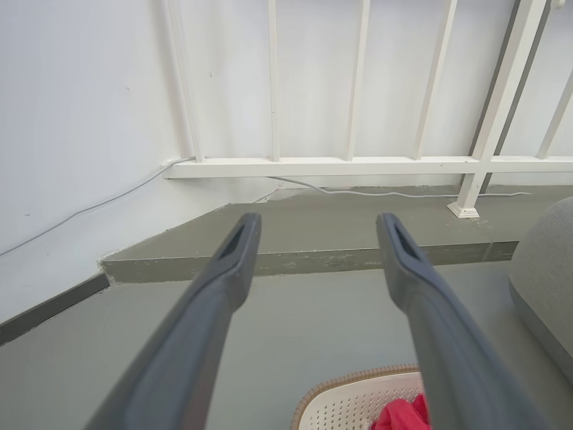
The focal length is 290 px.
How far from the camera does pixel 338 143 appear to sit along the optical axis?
0.98m

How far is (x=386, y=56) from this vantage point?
834 mm

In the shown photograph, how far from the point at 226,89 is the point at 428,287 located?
2.625ft

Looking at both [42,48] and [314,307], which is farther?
[314,307]

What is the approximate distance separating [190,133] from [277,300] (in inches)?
17.62

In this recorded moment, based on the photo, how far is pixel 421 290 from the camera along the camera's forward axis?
0.07 m

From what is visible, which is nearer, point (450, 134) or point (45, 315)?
point (45, 315)

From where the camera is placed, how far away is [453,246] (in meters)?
0.75

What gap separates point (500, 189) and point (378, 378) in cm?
93.2

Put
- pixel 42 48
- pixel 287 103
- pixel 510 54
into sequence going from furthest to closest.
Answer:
pixel 287 103, pixel 510 54, pixel 42 48

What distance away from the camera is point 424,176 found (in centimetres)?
100.9

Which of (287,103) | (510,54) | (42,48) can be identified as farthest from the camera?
(287,103)

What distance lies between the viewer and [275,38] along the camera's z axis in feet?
1.95

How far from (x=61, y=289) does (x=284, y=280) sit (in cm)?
50.0

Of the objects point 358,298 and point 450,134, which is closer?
point 358,298

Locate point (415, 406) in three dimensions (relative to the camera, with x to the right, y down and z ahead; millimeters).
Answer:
(178, 267, 394)

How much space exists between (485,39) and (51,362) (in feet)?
4.46

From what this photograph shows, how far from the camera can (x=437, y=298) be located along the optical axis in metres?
0.07

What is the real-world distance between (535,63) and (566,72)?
0.11 meters

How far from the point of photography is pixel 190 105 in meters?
0.67

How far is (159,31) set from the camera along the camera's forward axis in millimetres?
597

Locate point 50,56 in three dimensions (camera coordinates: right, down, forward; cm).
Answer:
(-40.3, -27.0, 49.5)

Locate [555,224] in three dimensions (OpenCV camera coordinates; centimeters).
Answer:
(49.4, 1.8, 48.9)
